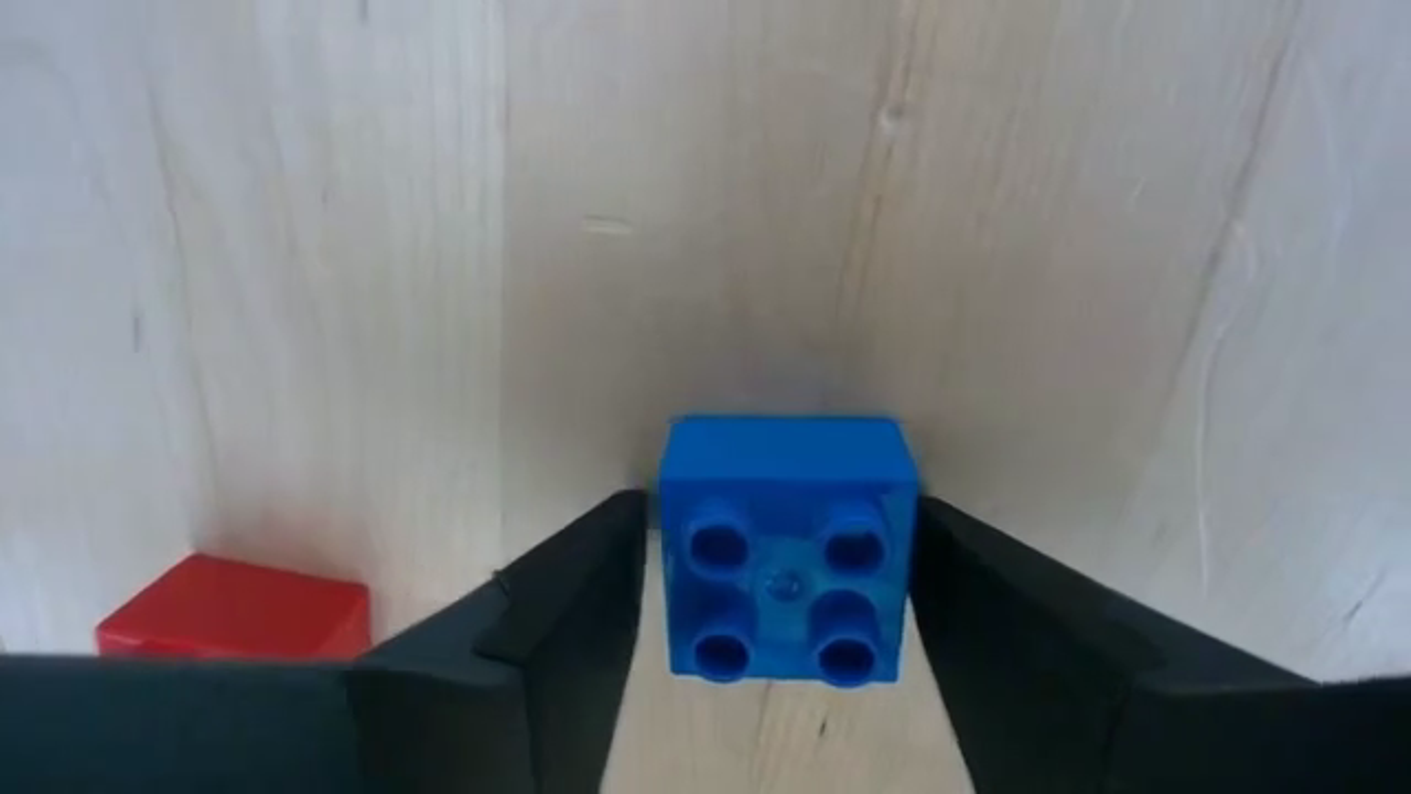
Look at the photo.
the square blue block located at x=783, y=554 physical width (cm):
3.0
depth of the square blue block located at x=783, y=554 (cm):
8.8
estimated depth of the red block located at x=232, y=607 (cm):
11.1
